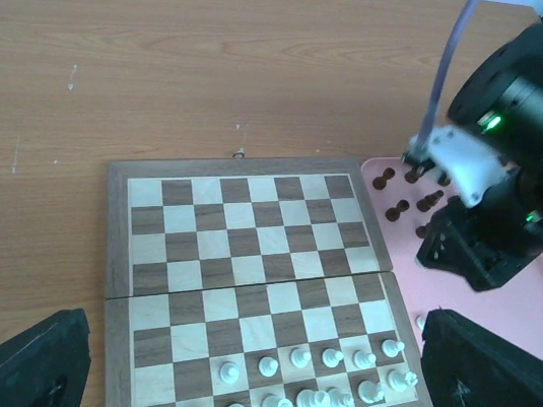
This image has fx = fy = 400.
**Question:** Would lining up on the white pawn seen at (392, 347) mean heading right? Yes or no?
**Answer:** Yes.

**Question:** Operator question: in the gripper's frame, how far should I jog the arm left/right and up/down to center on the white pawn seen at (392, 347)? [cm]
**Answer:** 12.9 centimetres right and 22.0 centimetres down.

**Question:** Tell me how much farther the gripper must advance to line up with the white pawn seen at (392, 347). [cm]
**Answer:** 20.7 centimetres.

